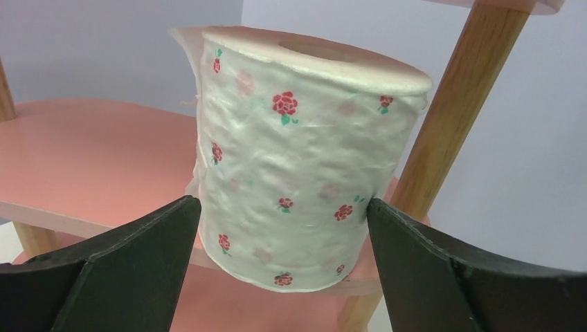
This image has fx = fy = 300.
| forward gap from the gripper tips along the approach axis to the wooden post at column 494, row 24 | 88 mm |
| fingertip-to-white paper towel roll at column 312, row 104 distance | 61 mm |
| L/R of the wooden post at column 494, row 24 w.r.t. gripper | right |
